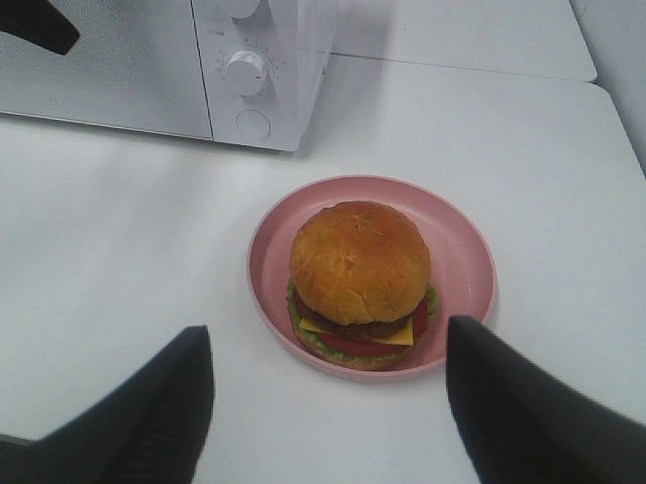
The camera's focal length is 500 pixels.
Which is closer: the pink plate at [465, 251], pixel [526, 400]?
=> pixel [526, 400]
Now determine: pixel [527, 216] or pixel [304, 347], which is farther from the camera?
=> pixel [527, 216]
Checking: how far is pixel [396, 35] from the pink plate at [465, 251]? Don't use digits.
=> forty-three centimetres
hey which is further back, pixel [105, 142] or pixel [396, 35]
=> pixel [396, 35]
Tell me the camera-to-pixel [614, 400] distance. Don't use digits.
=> thirty-eight centimetres
